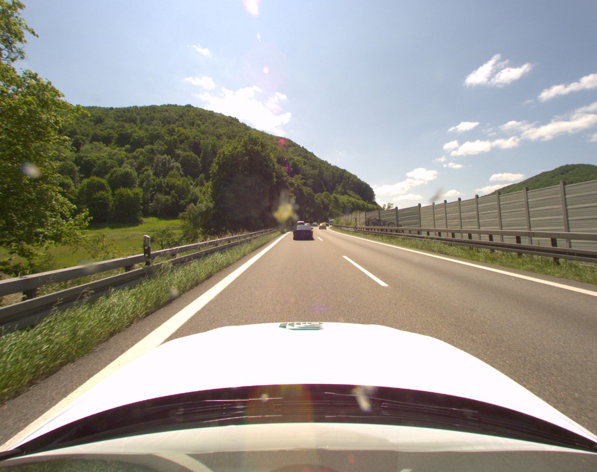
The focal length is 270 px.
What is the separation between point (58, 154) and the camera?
22.1 ft

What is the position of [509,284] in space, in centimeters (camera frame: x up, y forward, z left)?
(-112, 657, -504)

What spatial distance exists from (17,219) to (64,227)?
5.22 feet

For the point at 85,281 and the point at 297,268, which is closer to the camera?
the point at 85,281

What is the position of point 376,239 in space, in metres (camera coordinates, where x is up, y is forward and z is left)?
(-0.27, 24.20, -6.97)

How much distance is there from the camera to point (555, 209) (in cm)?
1298

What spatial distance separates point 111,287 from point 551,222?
17.8 metres

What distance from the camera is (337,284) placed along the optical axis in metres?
6.73

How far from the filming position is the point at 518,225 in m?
15.2

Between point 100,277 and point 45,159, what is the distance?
4158mm

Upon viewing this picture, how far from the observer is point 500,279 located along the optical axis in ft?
23.0

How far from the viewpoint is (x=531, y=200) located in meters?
14.3

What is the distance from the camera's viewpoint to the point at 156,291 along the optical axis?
504 centimetres

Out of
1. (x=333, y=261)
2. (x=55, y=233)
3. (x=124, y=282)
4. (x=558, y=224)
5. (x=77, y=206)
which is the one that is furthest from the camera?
(x=558, y=224)

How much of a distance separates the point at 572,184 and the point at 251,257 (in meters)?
14.8

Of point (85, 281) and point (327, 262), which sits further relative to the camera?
point (327, 262)

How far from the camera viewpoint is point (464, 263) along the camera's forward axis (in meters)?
9.83

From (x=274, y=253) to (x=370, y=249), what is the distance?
5.65 m

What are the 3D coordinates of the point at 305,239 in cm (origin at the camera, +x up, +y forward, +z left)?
(-28, 2569, -65)

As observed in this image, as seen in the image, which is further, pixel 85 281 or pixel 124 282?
pixel 124 282

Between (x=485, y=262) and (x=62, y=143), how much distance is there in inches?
534

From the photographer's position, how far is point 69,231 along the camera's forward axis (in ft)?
24.3

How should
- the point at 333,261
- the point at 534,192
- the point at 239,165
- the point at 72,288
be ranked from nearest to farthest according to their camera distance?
the point at 72,288, the point at 333,261, the point at 534,192, the point at 239,165
